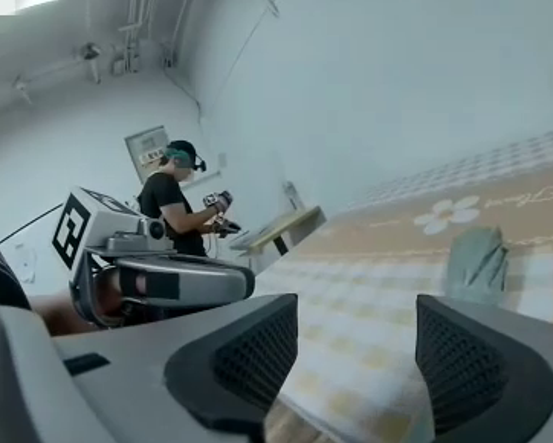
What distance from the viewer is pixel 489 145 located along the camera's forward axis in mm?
642

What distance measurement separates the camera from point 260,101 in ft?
5.811

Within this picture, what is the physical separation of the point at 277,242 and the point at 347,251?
1.336m

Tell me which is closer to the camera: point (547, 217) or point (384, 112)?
point (547, 217)

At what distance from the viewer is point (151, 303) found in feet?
0.585

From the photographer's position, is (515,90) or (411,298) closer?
(411,298)

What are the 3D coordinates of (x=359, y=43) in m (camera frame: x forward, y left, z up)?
(0.890, -0.365, 0.892)

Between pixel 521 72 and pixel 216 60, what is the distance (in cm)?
243.8

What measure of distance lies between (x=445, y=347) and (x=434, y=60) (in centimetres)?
110.0

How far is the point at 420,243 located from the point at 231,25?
2.183m

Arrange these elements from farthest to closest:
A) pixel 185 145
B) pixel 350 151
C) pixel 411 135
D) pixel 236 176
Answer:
pixel 236 176, pixel 185 145, pixel 350 151, pixel 411 135

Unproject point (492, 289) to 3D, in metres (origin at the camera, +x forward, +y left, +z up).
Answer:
(0.186, -0.236, -0.091)

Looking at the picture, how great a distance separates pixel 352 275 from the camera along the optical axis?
19.86 inches

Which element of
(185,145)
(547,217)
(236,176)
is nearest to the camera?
(547,217)

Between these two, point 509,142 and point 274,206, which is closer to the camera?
point 509,142

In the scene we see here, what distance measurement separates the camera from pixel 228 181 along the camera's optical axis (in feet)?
10.031

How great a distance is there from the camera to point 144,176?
249.4cm

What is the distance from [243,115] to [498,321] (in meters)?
2.288

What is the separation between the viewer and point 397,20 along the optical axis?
2.245 ft

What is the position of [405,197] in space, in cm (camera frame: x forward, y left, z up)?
(74.4, -46.4, 7.8)

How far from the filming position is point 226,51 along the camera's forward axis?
5.932 feet

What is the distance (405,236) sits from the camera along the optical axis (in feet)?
1.667

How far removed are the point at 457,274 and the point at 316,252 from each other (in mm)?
552
